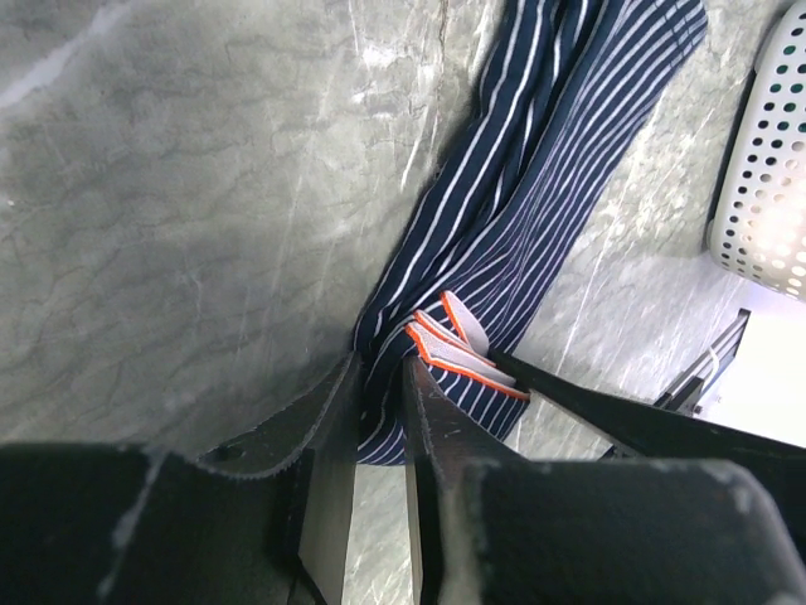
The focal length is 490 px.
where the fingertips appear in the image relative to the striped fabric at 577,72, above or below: Below.
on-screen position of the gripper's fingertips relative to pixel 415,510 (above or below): Above.
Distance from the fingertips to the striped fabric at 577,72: 119mm.
